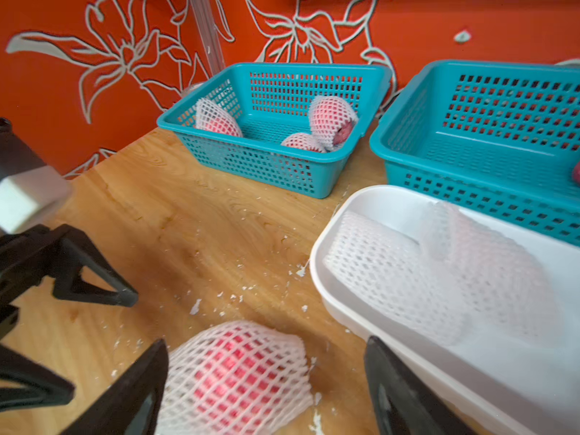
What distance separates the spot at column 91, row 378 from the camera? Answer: Roughly 258 mm.
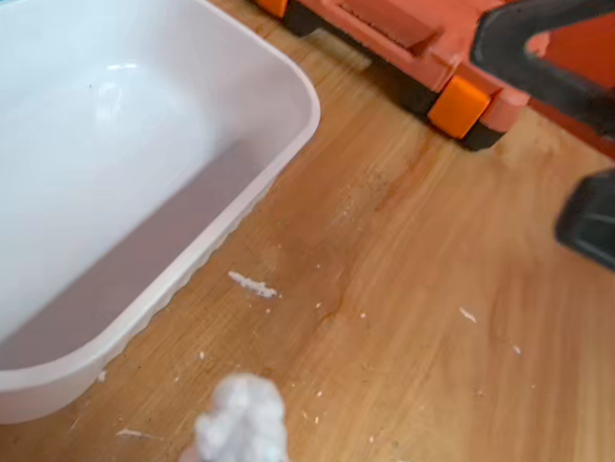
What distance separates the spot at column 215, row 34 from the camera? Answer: Roughly 318 mm.
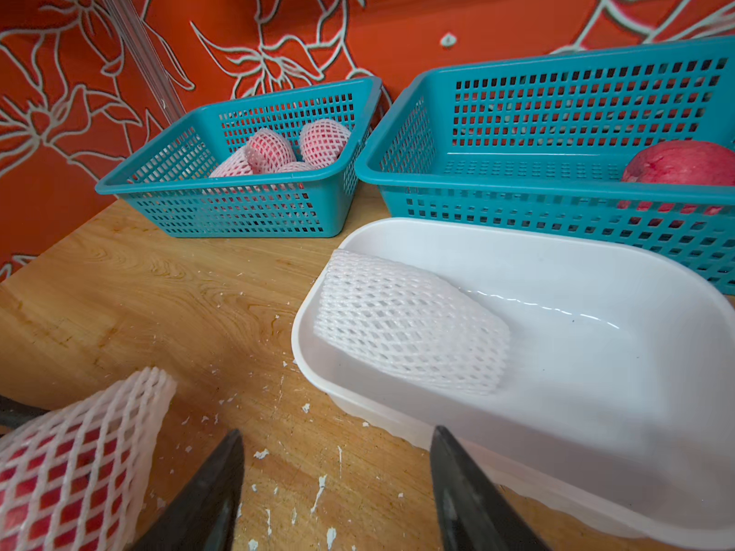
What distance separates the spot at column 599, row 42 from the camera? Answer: Roughly 372 mm.
